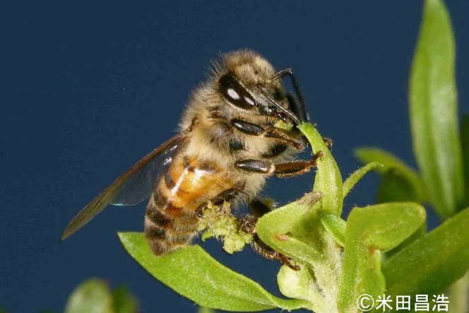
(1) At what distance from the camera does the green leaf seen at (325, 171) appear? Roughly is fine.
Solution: 2 in
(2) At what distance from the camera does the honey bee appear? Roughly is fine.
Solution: 3 in
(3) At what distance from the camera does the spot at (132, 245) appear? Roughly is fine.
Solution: 3 in
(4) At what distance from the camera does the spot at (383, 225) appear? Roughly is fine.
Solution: 2 in
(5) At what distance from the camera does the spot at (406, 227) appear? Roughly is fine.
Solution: 2 in
